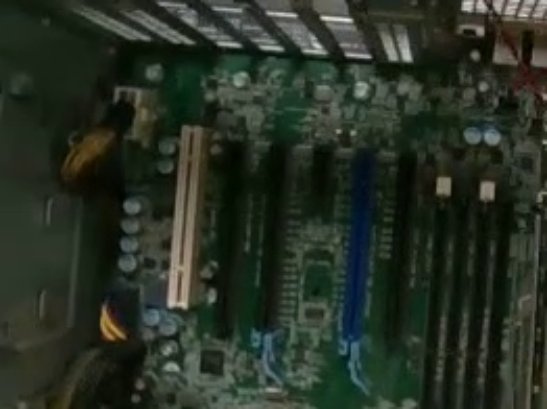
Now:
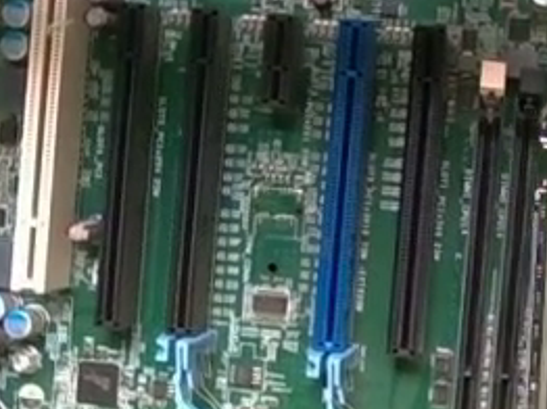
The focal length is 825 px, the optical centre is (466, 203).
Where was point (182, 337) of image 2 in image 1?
[266, 332]
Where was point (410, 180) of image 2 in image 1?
[397, 240]
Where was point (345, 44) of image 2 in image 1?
[359, 165]
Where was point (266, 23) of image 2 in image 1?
[313, 151]
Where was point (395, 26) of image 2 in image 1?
[387, 152]
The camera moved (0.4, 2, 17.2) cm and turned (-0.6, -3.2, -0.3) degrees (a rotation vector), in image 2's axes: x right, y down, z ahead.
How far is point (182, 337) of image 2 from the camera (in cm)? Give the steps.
Match in image 1: (266, 332)
Lens distortion: small
Corrected for the turn = (266, 332) rotated by (0.6, 3.2, 0.3) degrees = (314, 321)
Disparity in x = 314 - 182 = 132 px
Pixels from centre = 314 - 466 = -152 px
Depth = (focal length × move right - pixels from centre × move ahead) / disparity = (825 × 0.4 - (-152) × 17.2) / 132 = (330 - (-2614.4)) / 132 = 2944.4 / 132 = 22.3 cm
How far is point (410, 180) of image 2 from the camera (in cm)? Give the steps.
Match in image 1: (397, 240)
Lens distortion: small
Corrected for the turn = (397, 240) rotated by (0.6, 3.2, 0.3) degrees = (443, 231)
Disparity in y = 231 - 180 = 51 px
Pixels from centre = 231 - 203 = 28 px
Depth = (focal length × move down - pixels from centre × move ahead) / disparity = (825 × 2 - 28 × 17.2) / 51 = (1650 - 481.6) / 51 = 1168.4 / 51 = 22.9 cm
